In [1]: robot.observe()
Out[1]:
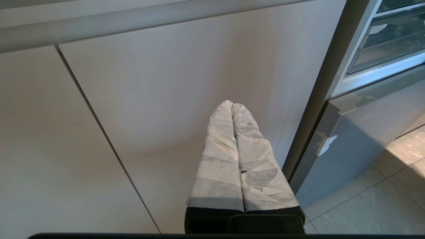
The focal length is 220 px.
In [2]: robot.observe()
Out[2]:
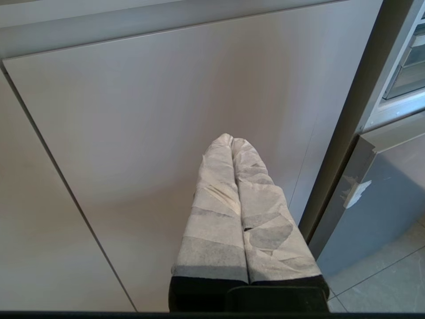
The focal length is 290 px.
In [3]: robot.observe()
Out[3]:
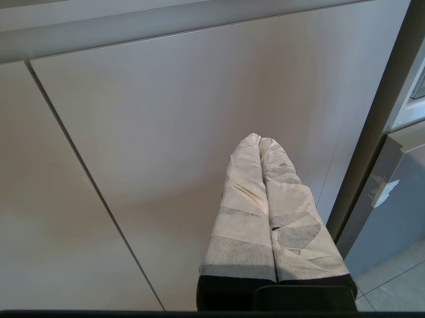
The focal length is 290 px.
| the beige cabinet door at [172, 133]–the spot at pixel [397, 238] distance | 999 millimeters |
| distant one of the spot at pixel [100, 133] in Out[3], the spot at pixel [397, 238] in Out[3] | the spot at pixel [397, 238] in Out[3] |
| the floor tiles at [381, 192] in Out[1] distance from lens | 1263 millimeters |
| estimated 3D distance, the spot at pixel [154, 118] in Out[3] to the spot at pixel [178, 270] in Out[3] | 446 millimeters |
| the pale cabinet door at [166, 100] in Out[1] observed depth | 415 millimeters |
